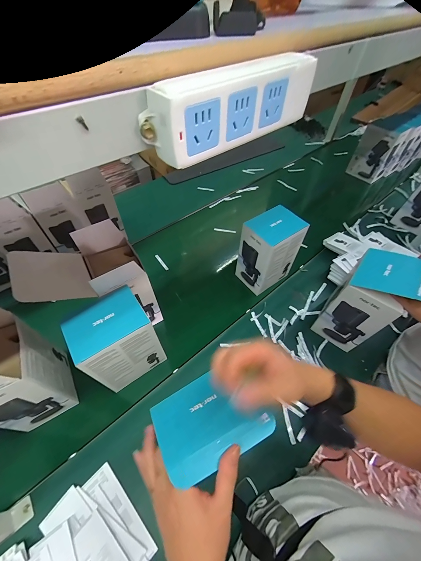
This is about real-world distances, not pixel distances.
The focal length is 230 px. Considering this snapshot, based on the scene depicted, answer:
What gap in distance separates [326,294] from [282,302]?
0.525 ft

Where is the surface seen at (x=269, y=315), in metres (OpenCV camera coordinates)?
(0.185, 0.110, 0.725)

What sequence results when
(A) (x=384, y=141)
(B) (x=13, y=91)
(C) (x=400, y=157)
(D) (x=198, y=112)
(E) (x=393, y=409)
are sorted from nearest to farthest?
1. (B) (x=13, y=91)
2. (D) (x=198, y=112)
3. (E) (x=393, y=409)
4. (A) (x=384, y=141)
5. (C) (x=400, y=157)

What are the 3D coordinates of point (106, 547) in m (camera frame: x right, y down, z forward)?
(-0.189, 0.483, 0.419)

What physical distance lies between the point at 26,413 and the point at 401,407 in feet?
2.207

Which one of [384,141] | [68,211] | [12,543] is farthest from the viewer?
[384,141]

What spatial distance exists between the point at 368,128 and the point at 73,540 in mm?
1705

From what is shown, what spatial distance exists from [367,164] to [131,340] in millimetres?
1387

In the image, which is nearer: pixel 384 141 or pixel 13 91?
pixel 13 91

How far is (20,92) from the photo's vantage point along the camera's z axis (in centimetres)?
12.6

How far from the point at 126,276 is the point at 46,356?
0.264 metres

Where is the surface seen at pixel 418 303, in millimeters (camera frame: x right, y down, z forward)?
(399, 44, 443)

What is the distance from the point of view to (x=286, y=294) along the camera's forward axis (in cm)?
78.0

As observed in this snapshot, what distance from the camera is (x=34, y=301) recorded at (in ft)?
1.384

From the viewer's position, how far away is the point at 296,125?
5.068 feet

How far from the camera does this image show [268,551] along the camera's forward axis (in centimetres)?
30.0

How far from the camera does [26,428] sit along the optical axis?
530 mm

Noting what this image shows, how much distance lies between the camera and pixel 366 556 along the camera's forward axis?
0.231 meters

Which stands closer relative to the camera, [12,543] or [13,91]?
[13,91]

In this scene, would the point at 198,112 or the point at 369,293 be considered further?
the point at 369,293

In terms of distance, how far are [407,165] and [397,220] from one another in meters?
0.608

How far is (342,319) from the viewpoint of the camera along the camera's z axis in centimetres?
59.4

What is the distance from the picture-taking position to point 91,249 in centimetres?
57.1
